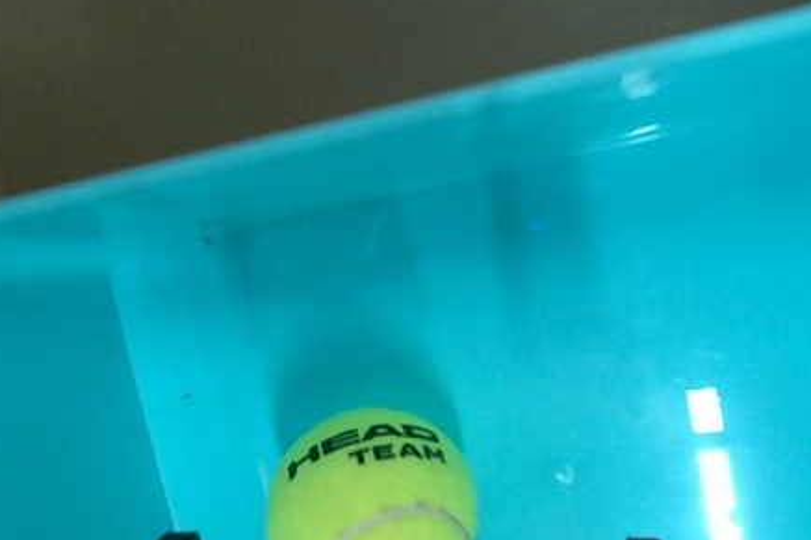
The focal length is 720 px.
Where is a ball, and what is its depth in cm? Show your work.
Position in the image: (373, 503)
Opposite edges: (268, 516), (476, 516)
Size in the image = 476 - 268 = 208 px
Real size ≈ 6.1 cm
Depth = focal length × real size / size in the image = 720 × 6.1 / 208 = 21.1 cm
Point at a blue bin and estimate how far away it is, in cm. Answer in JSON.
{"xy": [715, 288], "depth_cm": 23.1}
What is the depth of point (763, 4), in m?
0.216
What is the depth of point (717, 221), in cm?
22.8
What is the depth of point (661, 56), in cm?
13.4
